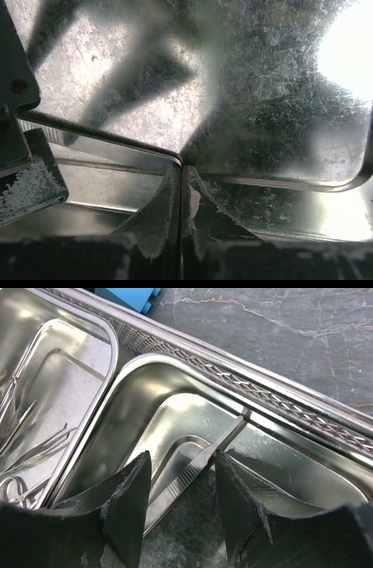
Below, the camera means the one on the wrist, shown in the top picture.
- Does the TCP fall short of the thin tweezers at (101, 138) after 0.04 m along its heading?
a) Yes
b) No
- b) No
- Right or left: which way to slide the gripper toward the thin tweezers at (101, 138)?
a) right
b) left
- b) left
